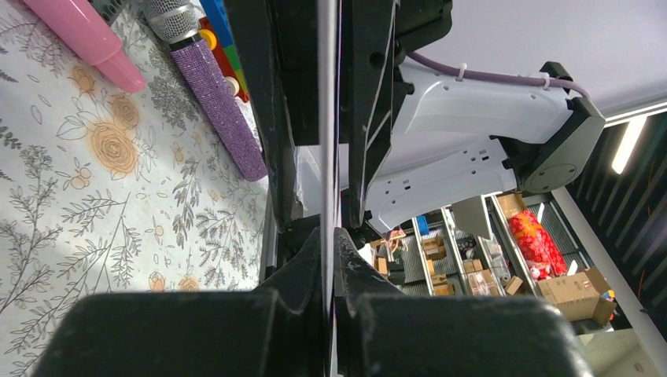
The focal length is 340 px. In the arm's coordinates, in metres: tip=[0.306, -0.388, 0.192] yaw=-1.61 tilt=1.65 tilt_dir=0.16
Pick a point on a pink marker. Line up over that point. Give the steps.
Pink marker: pixel (98, 55)
Where the gripper would land: (38, 318)
Offset right in the picture ≈ -0.097 m (as if seen from straight overhead; perspective puts the point's pixel right of the landing spot)
Offset up in the picture ≈ 0.159 m
Picture right, in the arm's axes = (cos(yaw), sin(yaw)) = (cos(-1.61), sin(-1.61)) = (-0.039, -0.999)
Picture up, in the arm's axes = (-sin(yaw), cos(yaw)) = (0.999, -0.039)
Move = offset right × picture right + offset up × picture up = -0.097 × (-0.039, -0.999) + 0.159 × (0.999, -0.039) = (0.163, 0.091) m
Target = tip + move = (0.306, -0.388) + (0.163, 0.091) = (0.469, -0.297) m
Length of the move = √(0.163² + 0.091²) = 0.187 m
Lined up before moving (within 0.02 m)? 0.187 ≥ 0.02, so no
